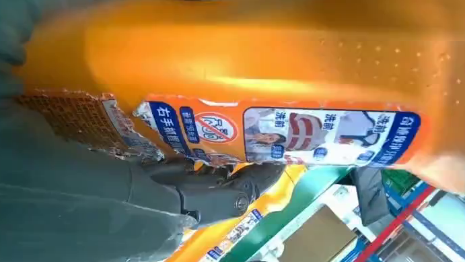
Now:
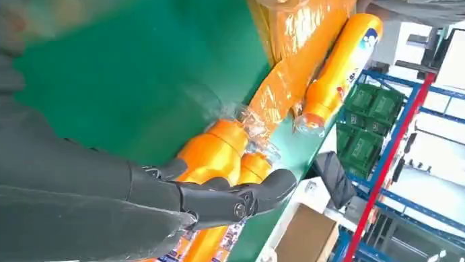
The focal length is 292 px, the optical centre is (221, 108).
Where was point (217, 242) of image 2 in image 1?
[223, 234]
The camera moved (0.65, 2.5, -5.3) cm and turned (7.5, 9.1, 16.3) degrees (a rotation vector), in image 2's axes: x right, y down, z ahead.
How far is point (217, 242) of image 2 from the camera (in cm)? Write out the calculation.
Match in image 1: (223, 234)
Lens distortion: small
With the camera's turn undone = (223, 234) rotated by (-7.5, -9.1, -16.3) degrees = (219, 283)
Parallax in y = 283 - 242 = 41 px
Pixels from centre = 283 - 108 = 175 px
Depth = (focal length × move down - pixels from centre × move ahead) / parallax = (292 × 2.5 - 175 × (-5.3)) / 41 = (730 - (-927.5)) / 41 = 1657.5 / 41 = 40.4 cm
